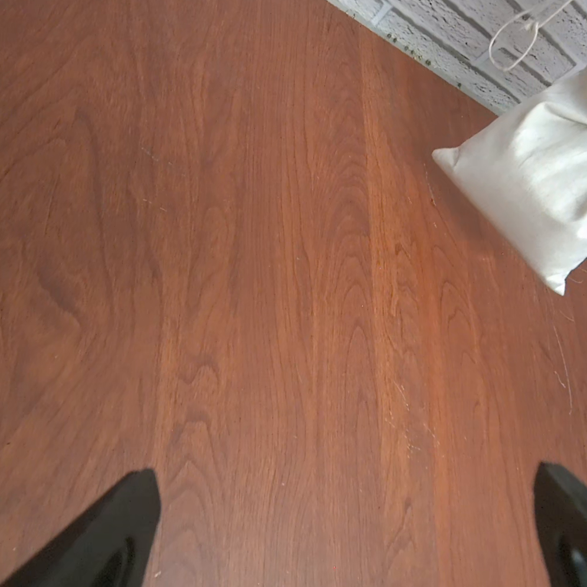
the cream cloth sack at 555,173 depth value: 352 millimeters
the cream cloth sack at 555,173 lateral offset from jaws: right 184 millimeters
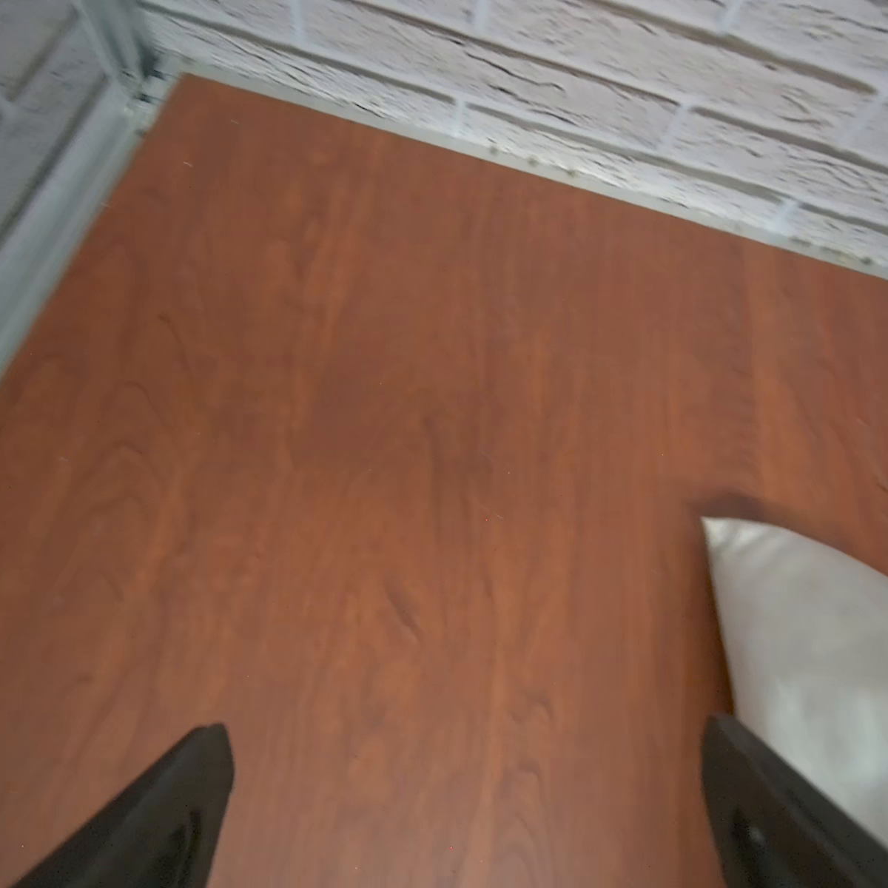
the cream cloth sack at 872,692 depth value: 248 millimeters
the cream cloth sack at 872,692 lateral offset from jaws: right 201 millimeters
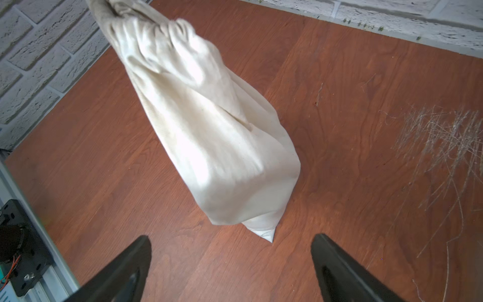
the cream cloth sack at 224,136 depth value: 104 millimeters
the cream cloth sack at 224,136 lateral offset from jaws: left 6 millimeters
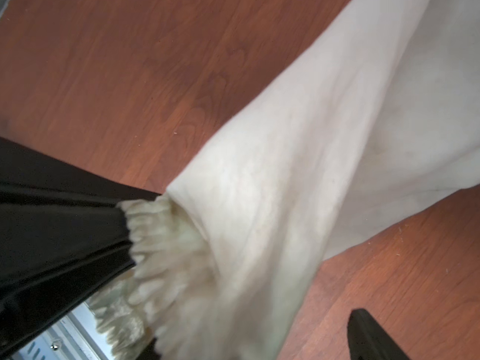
the cream cloth sack at 436,92 depth value: 131 millimeters
the cream cloth sack at 436,92 lateral offset from jaws: right 85 millimeters
